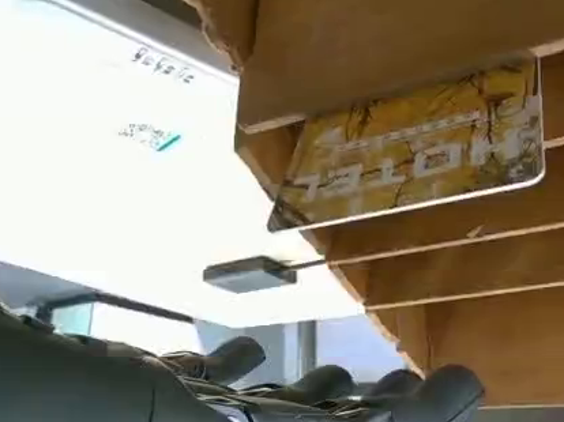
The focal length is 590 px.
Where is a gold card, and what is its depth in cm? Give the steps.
Position in the image: (439, 144)
Edge pixels: (288, 172), (541, 120)
Size in pixels = sqrt((541 - 288)^2 + (172 - 120)^2) = 258 px
Real size: about 5.4 cm
Depth = focal length * real size / size in pixels = 590 * 5.4 / 258 = 12.3 cm
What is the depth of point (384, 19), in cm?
14.1
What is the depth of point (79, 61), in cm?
20.8
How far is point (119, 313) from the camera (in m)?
3.502
